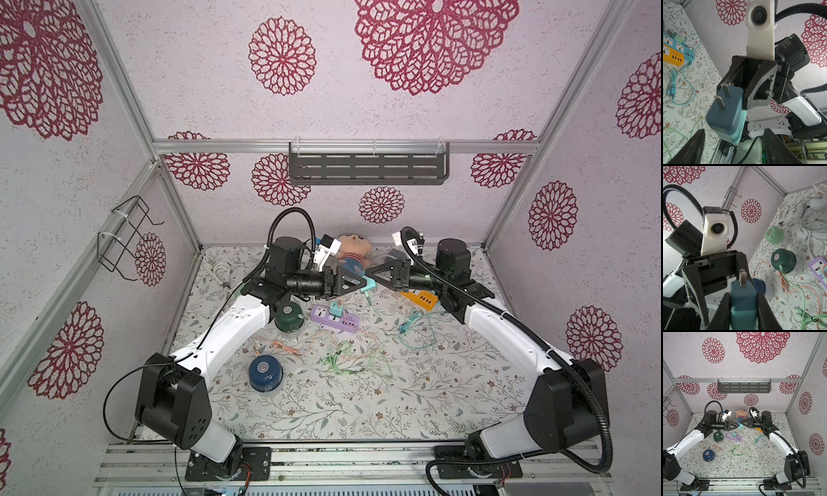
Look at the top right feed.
distance from camera to the blue power strip @ (678, 45)?
It's 0.379 metres away.
How far is the point at (796, 108) from me, looking through this camera?
0.303 metres, roughly.
Depth of the point at (717, 157) from the viewer?
Maybe 0.413 metres.
